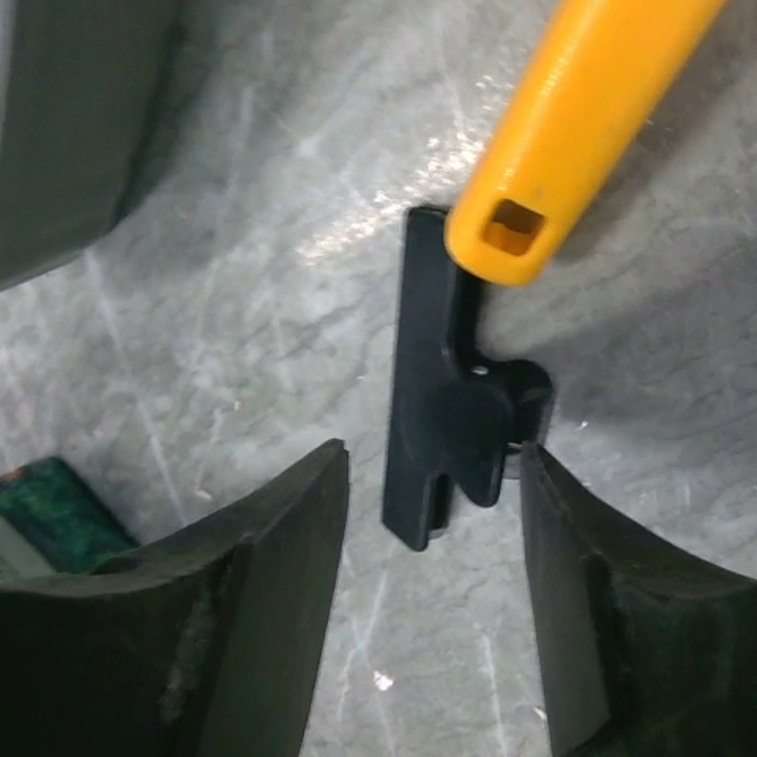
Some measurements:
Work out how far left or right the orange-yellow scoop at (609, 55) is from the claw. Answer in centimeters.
Estimate: 3.0 cm to the right.
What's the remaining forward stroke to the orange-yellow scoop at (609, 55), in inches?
Something like 0.9 in.
